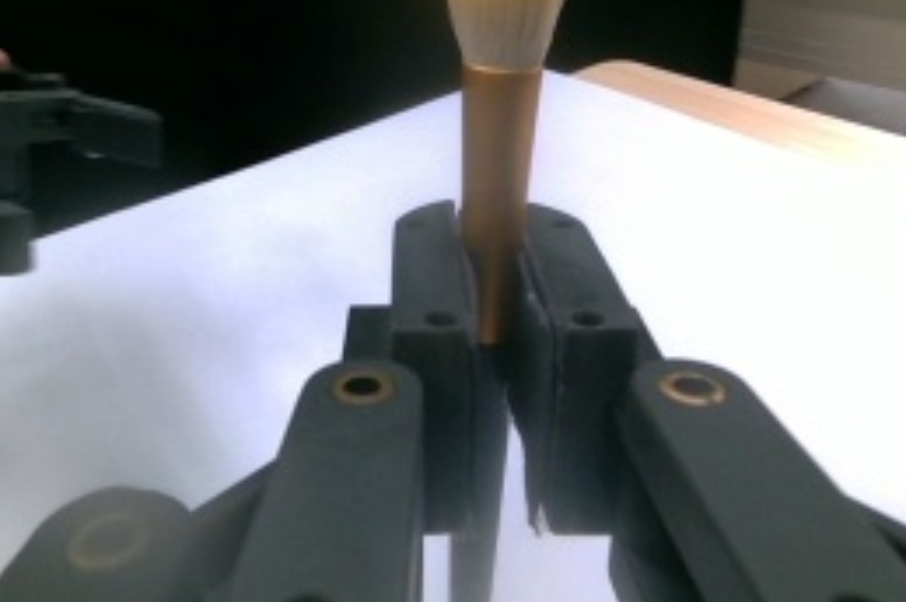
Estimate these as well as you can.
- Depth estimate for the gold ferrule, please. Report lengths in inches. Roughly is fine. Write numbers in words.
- Three inches
